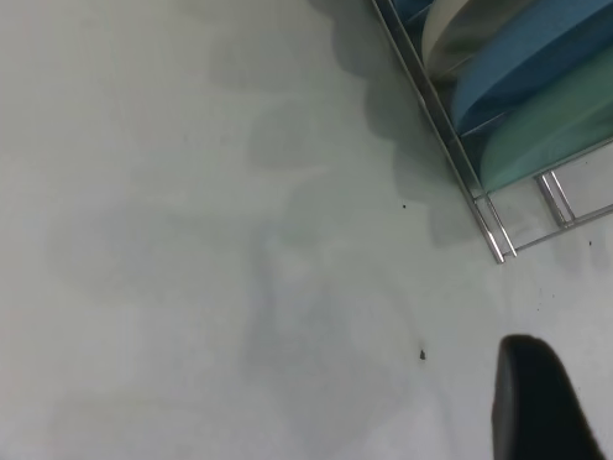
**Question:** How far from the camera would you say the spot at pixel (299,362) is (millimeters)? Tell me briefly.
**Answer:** The camera is 319 mm from the spot at pixel (299,362).

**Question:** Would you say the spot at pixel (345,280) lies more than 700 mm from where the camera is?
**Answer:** no

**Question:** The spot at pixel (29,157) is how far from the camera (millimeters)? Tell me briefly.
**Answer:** The depth is 273 mm.

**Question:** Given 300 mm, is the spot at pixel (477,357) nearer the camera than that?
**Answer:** no

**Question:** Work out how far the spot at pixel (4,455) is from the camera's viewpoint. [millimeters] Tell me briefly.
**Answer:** Looks like 236 mm.

